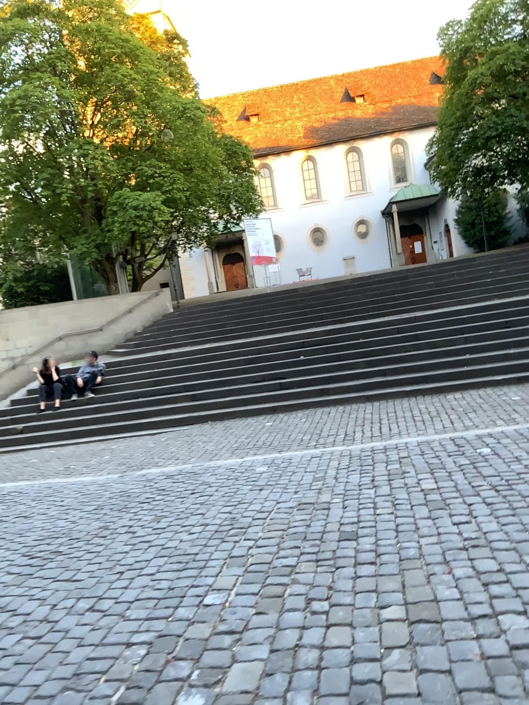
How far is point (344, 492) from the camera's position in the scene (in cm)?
477

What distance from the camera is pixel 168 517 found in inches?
190

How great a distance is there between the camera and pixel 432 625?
2.55 metres

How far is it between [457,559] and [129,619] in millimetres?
1770

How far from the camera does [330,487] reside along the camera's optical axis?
4996 millimetres

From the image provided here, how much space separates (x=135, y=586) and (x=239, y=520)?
1.14 metres

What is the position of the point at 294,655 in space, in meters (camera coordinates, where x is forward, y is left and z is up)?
(2.49, -0.13, -1.31)

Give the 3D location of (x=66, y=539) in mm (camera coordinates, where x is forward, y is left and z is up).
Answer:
(4688, 1567, -1551)

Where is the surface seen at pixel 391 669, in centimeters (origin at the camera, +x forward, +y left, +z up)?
(228, -50, -126)

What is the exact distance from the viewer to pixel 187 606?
312 centimetres

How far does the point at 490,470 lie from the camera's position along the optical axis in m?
4.75

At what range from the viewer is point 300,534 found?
13.0ft

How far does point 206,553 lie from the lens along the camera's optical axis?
3.86 m

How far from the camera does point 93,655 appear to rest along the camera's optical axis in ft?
9.09
